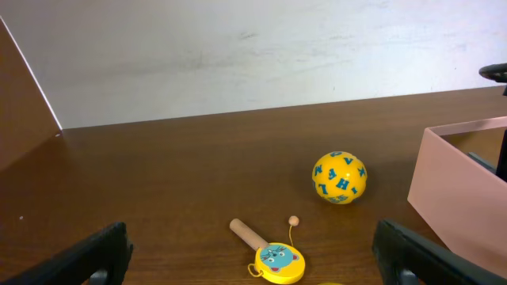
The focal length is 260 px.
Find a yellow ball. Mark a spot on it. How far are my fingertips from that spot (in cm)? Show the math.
Where the fingertips would meet: at (252, 234), depth ≈ 9.5 cm
Yellow ball: at (338, 174), depth ≈ 31.4 cm
Ahead = object depth − fingertip depth = 31.4 − 9.5 = 21.9 cm
Right of the fingertips ≈ 10.3 cm
Down from the fingertips ≈ 0.5 cm
Straight-line distance = √(ahead² + right² + down²) = √(21.9² + 10.3² + 0.5²) = 24.2 cm
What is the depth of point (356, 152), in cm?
43.5
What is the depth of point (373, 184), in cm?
36.3
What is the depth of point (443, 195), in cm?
26.1
